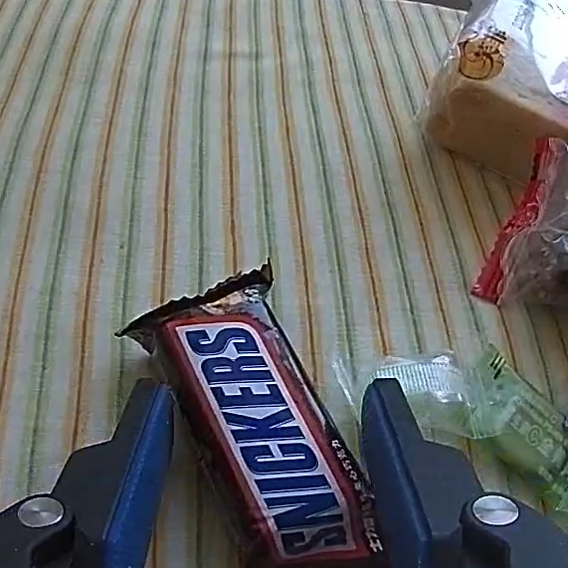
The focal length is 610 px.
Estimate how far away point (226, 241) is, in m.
0.168
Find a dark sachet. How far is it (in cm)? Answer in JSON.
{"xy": [292, 490], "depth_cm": 10.9}
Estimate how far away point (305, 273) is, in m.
0.165
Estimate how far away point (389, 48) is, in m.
0.240
